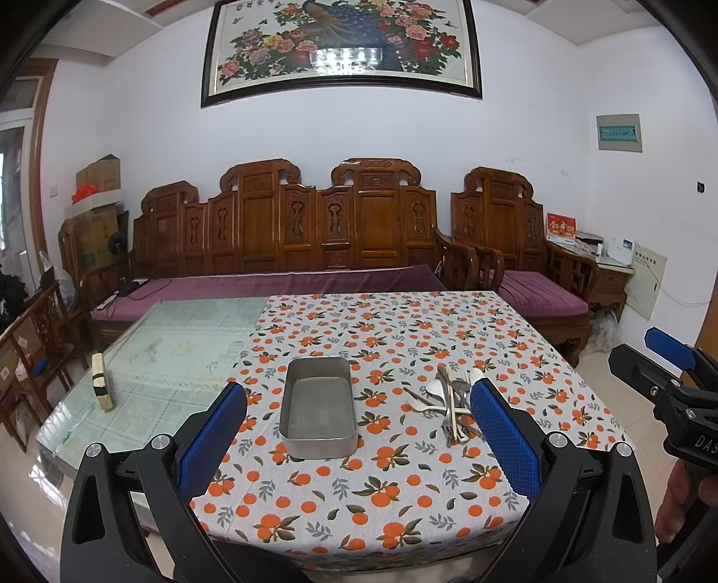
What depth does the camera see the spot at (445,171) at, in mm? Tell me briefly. Looking through the camera, the spot at (445,171) is about 1495 mm away.
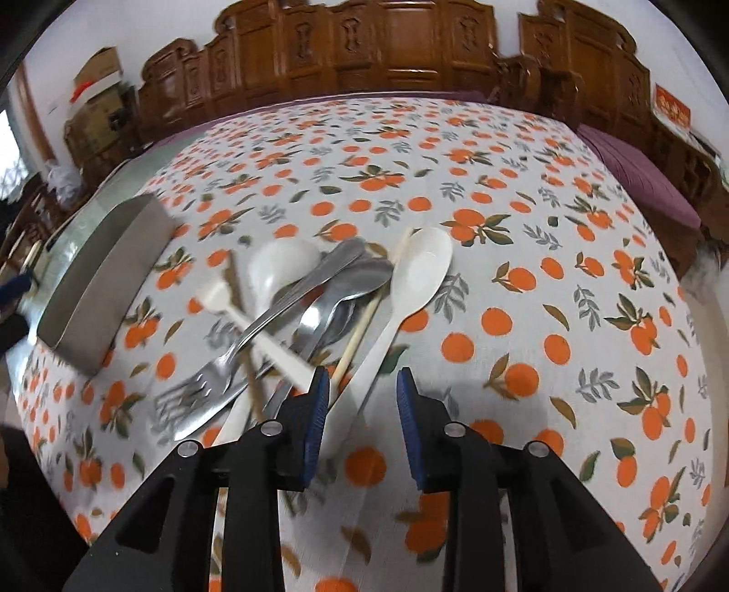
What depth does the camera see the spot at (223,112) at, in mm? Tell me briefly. Looking through the camera, the spot at (223,112) is about 1082 mm away.
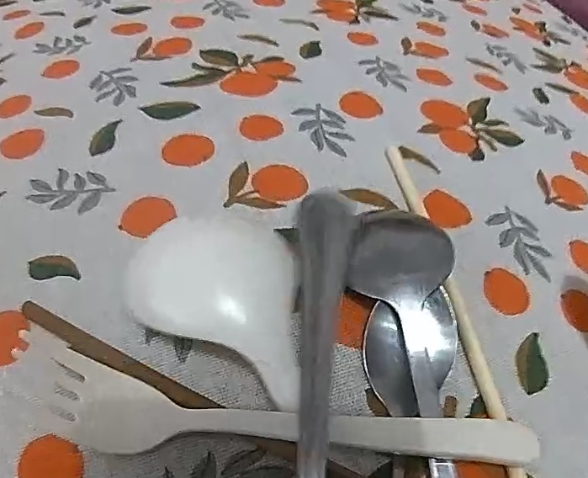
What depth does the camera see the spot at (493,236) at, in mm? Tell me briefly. Looking through the camera, the spot at (493,236) is about 200 mm away.
